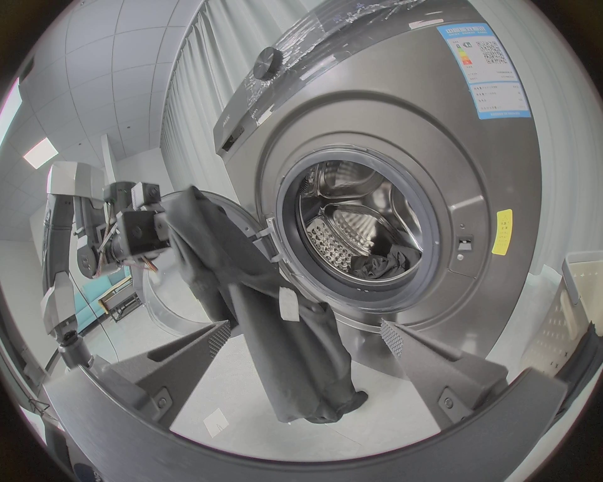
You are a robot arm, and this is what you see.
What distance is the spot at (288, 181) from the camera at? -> roughly 11.6 inches
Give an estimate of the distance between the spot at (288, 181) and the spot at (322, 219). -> roughly 14.8 inches
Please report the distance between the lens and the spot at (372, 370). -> roughly 16.1 inches
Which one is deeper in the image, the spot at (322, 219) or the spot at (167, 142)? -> the spot at (167, 142)
